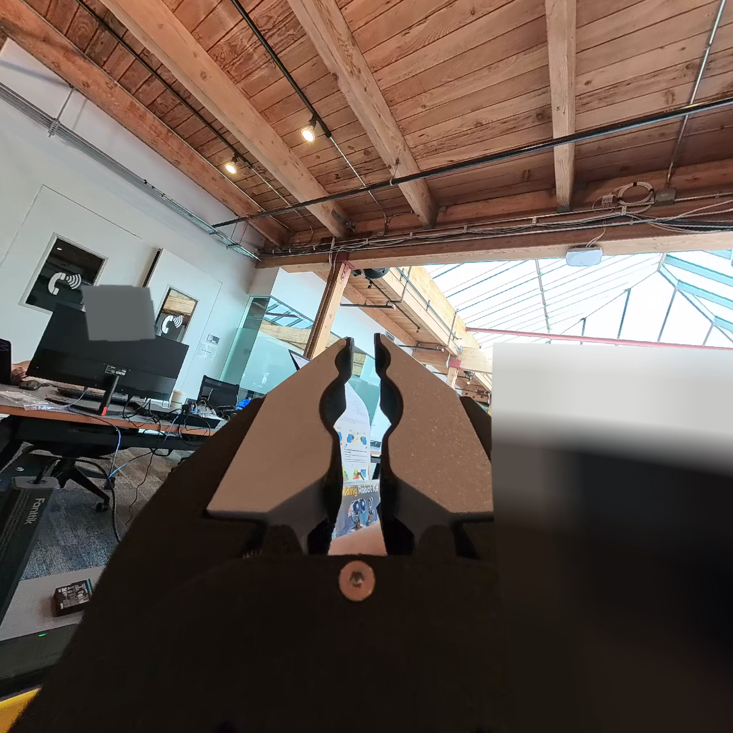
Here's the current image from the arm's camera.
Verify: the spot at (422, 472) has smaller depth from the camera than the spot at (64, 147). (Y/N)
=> Y
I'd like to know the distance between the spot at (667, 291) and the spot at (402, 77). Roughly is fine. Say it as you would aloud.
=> five hundred thirty-eight centimetres
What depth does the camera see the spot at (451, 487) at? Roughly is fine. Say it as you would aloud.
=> seven centimetres
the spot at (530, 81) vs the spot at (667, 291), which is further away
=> the spot at (667, 291)
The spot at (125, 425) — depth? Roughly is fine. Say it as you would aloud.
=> one hundred forty-one centimetres
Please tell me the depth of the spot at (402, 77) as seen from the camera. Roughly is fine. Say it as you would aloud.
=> two hundred twenty-one centimetres
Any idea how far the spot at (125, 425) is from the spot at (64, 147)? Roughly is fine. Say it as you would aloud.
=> three hundred seventy-seven centimetres
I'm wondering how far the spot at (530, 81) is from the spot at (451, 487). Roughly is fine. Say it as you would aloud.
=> two hundred ninety-one centimetres
